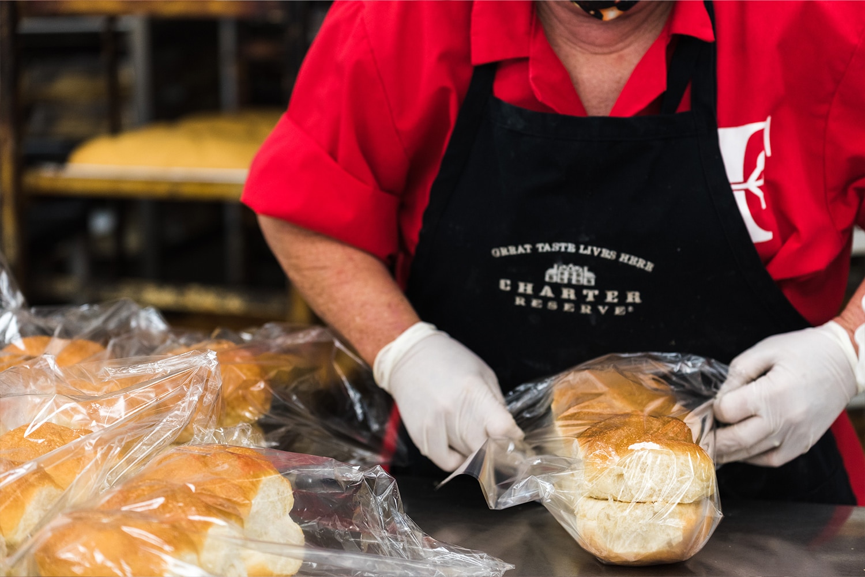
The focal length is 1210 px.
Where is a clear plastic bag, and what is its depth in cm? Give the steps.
Pixel: (615, 454)
Endpoints: (457, 470), (711, 454)
Apparent size = √((711 - 457)² + (470 - 454)²) = 255 px
True size ≈ 20.2 cm
Depth = focal length × true size / apparent size = 1210 × 20.2 / 255 = 95.9 cm
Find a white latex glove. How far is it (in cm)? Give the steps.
Pixel: (442, 393)
Endpoints: (397, 338), (482, 444)
Apparent size = √((482 - 397)² + (444 - 338)²) = 136 px
True size ≈ 12.5 cm
Depth = focal length × true size / apparent size = 1210 × 12.5 / 136 = 111.2 cm
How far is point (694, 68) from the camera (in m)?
1.14
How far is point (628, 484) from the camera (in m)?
0.92
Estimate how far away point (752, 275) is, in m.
1.15
